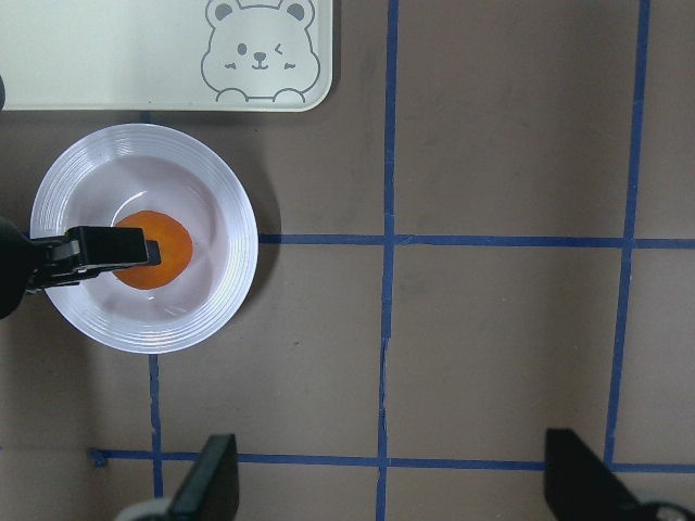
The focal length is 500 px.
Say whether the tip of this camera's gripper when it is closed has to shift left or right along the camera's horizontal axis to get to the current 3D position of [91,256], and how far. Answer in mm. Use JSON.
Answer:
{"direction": "left", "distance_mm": 187}

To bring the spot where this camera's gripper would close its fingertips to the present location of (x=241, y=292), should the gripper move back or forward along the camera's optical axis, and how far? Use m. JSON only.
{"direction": "forward", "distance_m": 0.329}

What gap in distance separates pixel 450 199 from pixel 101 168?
339 mm

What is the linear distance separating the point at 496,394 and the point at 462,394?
0.036 m

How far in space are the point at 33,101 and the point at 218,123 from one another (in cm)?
18.6

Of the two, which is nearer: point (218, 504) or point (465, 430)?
point (218, 504)

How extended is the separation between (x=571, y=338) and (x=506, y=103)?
24.5cm

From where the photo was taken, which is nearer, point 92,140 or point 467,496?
point 92,140

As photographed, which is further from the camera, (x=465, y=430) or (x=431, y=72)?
(x=465, y=430)

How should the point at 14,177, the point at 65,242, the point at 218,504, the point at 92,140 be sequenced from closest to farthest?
the point at 218,504 → the point at 65,242 → the point at 92,140 → the point at 14,177

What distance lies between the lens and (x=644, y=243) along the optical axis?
0.499 meters

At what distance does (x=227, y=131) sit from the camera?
497 mm

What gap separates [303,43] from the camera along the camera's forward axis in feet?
1.580

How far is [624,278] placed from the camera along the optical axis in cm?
50.4

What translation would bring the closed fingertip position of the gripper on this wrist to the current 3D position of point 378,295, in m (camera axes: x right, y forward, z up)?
(0.014, 0.354, 0.021)

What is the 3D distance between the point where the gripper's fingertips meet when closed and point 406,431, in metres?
0.395

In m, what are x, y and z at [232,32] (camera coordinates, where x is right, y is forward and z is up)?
(-0.116, 0.482, 0.217)

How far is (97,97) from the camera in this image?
1.620 feet

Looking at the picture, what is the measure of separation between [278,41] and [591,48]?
0.299m

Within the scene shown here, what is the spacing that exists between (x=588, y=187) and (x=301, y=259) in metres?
0.293

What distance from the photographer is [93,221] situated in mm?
500

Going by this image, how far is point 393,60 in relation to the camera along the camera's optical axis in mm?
483

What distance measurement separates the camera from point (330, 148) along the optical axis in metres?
0.496

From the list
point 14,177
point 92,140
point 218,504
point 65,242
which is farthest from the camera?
point 14,177

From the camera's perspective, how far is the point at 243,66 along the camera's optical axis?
0.486 metres

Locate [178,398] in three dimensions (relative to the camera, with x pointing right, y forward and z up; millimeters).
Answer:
(-187, 535, -151)

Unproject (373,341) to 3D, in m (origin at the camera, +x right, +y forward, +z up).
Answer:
(0.020, 0.520, -0.087)
